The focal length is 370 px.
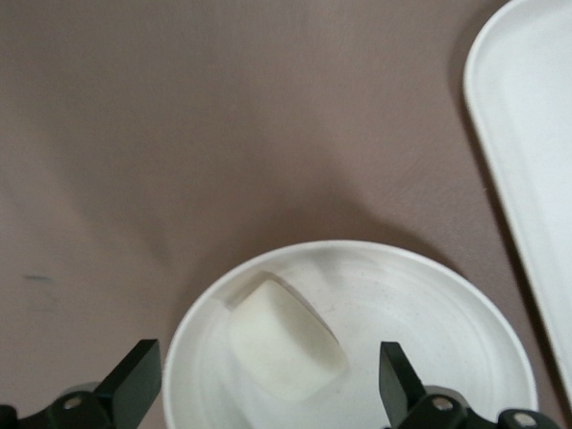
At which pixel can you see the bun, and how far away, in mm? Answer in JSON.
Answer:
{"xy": [286, 338], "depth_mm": 210}

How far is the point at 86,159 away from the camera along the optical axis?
21.4 centimetres

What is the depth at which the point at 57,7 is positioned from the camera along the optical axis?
200 millimetres

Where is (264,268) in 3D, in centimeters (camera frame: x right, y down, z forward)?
(-1.2, 3.1, 20.9)

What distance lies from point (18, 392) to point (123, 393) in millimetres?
199

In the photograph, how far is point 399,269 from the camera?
0.197 metres

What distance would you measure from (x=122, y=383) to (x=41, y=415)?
0.022 metres

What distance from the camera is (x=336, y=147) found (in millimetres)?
194

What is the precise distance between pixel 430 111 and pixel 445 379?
5.87 inches

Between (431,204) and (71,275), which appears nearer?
(431,204)

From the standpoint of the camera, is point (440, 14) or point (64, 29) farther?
point (64, 29)

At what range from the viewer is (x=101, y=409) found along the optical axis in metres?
0.105

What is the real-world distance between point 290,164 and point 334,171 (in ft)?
0.076

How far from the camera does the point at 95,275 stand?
0.750ft

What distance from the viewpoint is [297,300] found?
212 mm

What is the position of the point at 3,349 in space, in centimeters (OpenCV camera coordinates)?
(-18.9, 9.0, 24.9)

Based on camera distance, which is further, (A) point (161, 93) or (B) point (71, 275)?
(B) point (71, 275)

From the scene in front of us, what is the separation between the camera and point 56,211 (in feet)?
0.733
